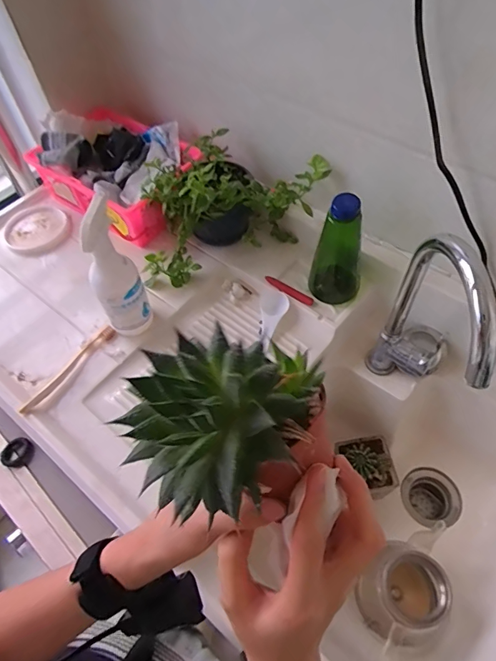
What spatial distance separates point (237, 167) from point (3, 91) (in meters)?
0.528

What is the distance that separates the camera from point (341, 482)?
262 millimetres

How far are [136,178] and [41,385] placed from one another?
1.408 feet

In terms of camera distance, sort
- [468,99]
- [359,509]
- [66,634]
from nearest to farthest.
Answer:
[359,509], [66,634], [468,99]

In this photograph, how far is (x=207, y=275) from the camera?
796 mm

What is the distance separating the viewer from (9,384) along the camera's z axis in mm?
678

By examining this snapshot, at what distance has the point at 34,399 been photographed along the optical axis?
648 mm

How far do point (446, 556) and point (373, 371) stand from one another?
1.223 ft

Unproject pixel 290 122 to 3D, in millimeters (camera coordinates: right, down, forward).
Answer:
(81, -399, 819)

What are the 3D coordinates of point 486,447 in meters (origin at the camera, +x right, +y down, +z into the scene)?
(0.451, 0.221, 0.807)

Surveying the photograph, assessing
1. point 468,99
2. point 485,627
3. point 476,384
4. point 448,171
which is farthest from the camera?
point 485,627

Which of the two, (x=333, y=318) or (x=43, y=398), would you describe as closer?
(x=43, y=398)

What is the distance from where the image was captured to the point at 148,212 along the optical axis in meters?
0.784

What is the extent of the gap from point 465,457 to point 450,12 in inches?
28.37

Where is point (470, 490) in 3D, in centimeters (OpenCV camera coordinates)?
(42.1, 30.3, 81.0)

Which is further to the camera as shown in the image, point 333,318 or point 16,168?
point 16,168

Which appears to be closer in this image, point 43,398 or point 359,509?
point 359,509

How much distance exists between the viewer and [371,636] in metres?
0.640

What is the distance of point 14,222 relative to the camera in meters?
0.881

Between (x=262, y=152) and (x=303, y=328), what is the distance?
1.171 ft

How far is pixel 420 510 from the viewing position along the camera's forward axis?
0.871 meters

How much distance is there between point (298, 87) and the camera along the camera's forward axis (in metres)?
0.794

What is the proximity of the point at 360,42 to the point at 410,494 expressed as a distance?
2.882ft
